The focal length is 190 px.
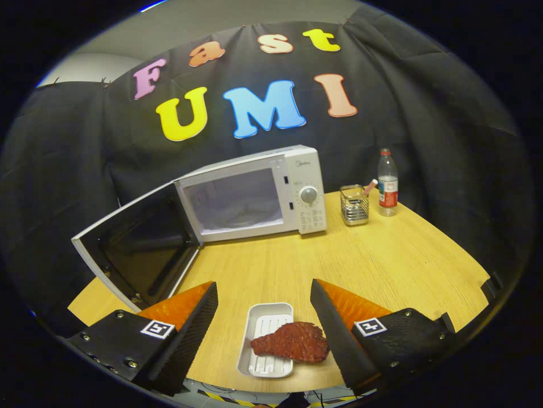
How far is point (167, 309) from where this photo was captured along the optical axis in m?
0.08

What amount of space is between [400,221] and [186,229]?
23.55 inches

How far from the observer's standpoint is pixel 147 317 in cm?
6.5

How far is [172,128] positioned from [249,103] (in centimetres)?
41.8

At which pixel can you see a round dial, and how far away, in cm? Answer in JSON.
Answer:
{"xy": [308, 195], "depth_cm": 42.1}

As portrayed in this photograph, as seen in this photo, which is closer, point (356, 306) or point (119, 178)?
point (356, 306)

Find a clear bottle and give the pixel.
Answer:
[387,184]

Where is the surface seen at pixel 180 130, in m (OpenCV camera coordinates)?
(-0.462, -0.437, 0.799)

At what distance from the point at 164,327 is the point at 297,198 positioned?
39.7 centimetres

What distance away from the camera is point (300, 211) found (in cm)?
44.5

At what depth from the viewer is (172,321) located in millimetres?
68

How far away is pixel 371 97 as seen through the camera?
2.114 feet

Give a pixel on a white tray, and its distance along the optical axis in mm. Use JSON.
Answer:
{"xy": [262, 332], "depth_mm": 209}

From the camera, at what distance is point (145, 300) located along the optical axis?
228 mm

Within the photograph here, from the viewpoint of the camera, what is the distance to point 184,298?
0.317 feet

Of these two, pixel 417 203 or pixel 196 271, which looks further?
pixel 417 203

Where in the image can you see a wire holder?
(355, 205)

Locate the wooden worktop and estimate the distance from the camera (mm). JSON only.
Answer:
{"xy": [378, 260], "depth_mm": 309}

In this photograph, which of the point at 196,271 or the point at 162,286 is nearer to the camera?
the point at 162,286

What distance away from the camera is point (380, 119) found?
0.68m

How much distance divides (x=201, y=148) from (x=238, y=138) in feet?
0.64

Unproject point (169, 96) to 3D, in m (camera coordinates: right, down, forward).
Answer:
(-0.546, -0.687, 0.730)
